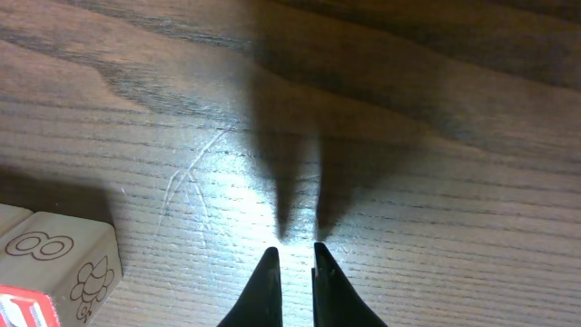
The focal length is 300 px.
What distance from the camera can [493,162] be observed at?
84mm

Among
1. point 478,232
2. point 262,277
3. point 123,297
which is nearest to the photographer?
point 262,277

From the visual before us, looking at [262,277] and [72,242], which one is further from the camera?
[72,242]

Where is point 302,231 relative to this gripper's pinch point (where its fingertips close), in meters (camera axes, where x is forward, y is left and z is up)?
(0.006, -0.005, 0.011)

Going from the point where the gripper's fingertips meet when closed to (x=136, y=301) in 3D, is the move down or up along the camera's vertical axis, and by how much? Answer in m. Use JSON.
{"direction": "down", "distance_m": 0.026}

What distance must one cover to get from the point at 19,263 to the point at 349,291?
0.099 m

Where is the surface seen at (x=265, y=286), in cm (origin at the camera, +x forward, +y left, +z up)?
(6.9, 0.5, -2.9)

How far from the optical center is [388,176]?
0.292ft

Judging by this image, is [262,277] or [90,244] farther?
[90,244]

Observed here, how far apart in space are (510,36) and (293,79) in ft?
0.174

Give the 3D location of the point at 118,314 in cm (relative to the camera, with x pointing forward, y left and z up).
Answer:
(13.2, 7.7, -6.9)

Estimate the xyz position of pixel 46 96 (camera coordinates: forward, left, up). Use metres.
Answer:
(0.087, 0.072, 0.019)

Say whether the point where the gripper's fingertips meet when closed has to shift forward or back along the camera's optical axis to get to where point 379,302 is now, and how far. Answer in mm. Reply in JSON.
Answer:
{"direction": "forward", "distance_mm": 19}

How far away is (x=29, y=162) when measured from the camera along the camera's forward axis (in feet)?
0.322

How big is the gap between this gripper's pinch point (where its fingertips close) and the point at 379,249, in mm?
33

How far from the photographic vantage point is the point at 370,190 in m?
0.092

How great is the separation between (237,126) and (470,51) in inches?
2.50

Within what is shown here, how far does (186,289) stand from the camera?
0.395ft

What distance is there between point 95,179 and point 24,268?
32mm

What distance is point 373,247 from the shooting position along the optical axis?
10.2 centimetres

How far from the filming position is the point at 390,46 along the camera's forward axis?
0.073 metres

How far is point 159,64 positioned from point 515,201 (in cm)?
11.2

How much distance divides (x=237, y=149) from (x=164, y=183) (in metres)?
0.029

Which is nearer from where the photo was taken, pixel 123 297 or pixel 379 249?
pixel 379 249

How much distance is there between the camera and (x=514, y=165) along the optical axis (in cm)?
8.4

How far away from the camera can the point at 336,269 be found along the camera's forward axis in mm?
75

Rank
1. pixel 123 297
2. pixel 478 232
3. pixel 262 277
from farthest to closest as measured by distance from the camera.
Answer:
pixel 123 297 → pixel 478 232 → pixel 262 277
